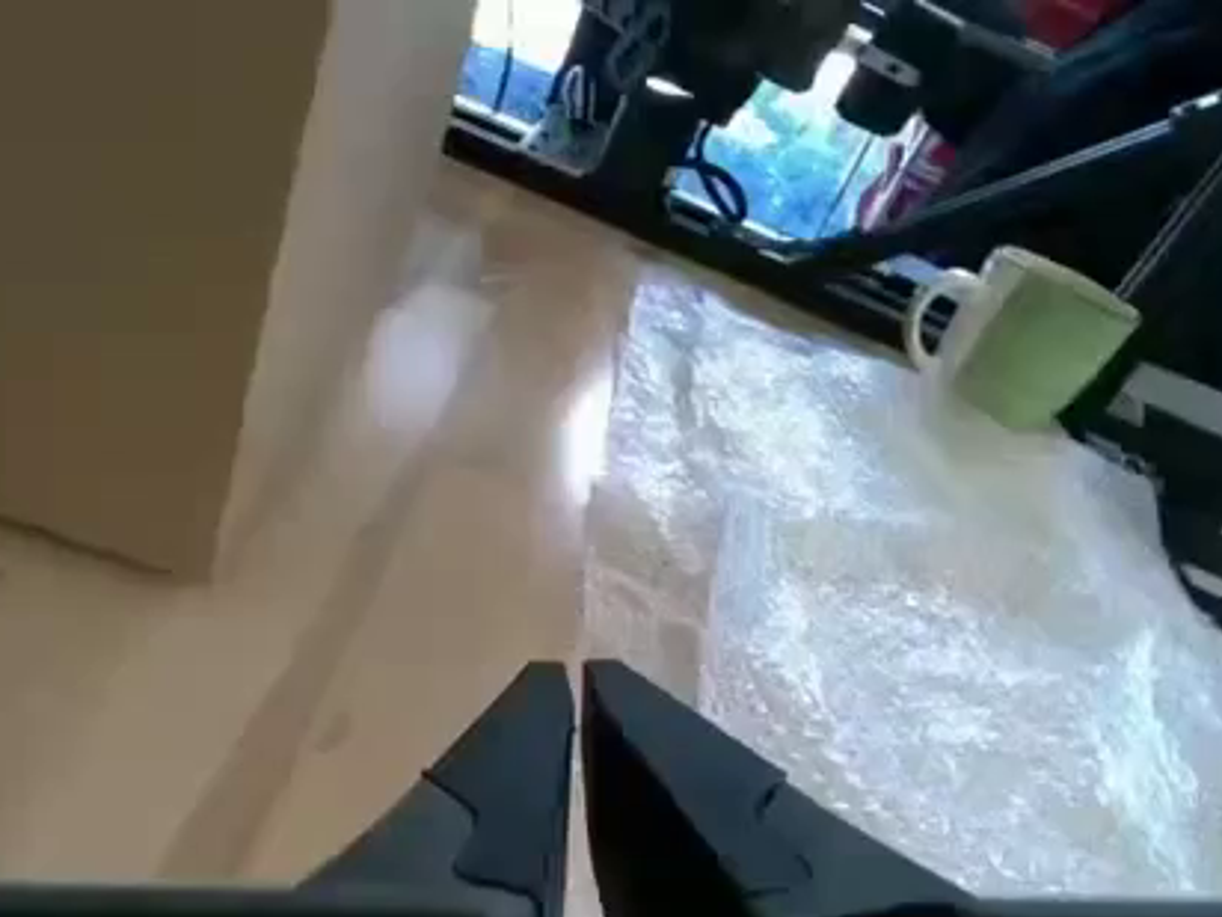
[request] How much jaw opening does the light green mug require?
Options: 33 mm | 59 mm | 106 mm
[reply] 106 mm
[request] Need depth of the light green mug from the camera.
Options: 539 mm | 846 mm
[reply] 539 mm
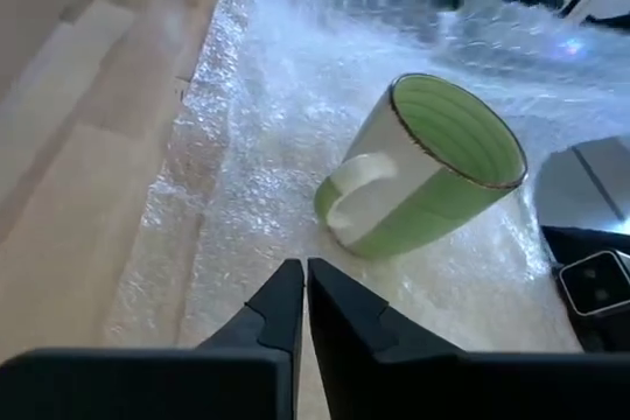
[request] How much jaw opening does the green-lined mug require?
Options: 75 mm | 45 mm
[reply] 75 mm
[request] Need depth of the green-lined mug from the camera.
Options: 110 mm | 181 mm
[reply] 181 mm
